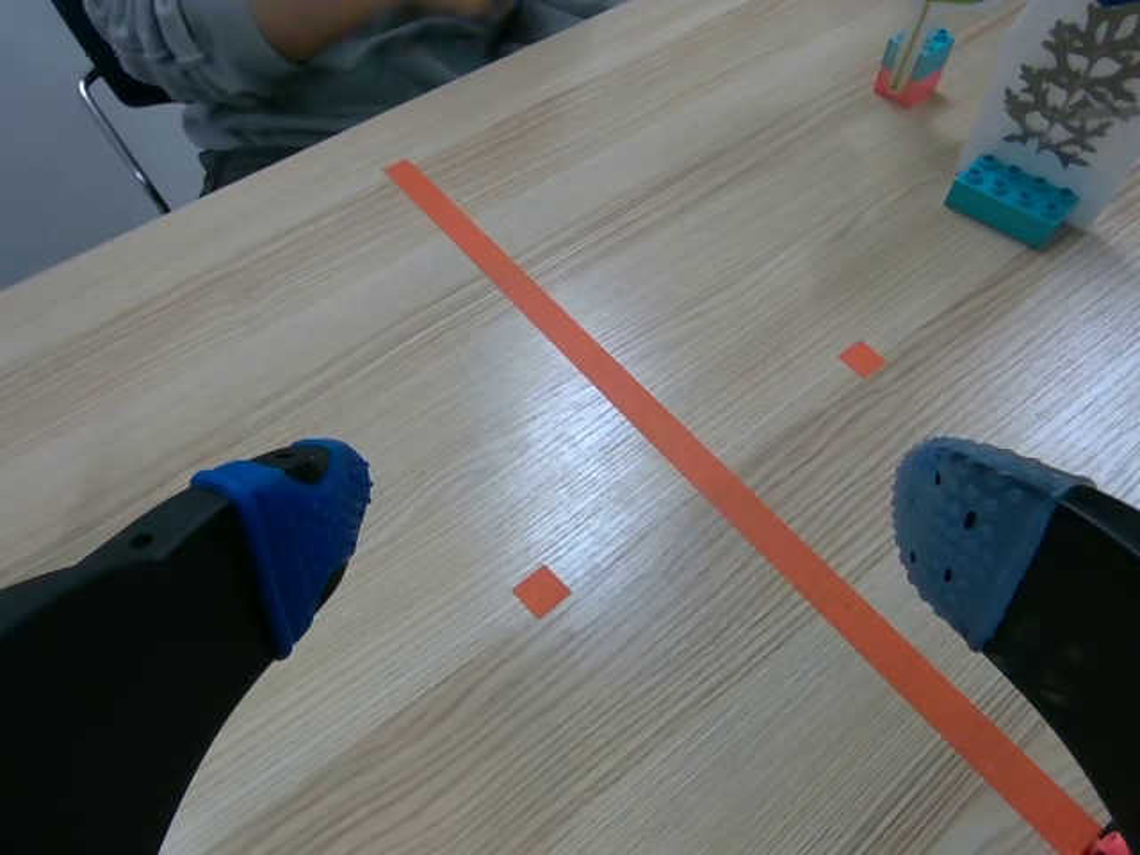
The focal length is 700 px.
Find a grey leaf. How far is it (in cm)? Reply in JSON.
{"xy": [1055, 98], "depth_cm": 38.7}
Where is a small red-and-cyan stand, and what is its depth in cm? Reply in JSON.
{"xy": [914, 63], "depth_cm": 48.6}
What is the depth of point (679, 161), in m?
0.487
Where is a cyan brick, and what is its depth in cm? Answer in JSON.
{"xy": [1012, 196], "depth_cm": 41.8}
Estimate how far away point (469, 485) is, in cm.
35.8
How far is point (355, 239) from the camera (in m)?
0.465
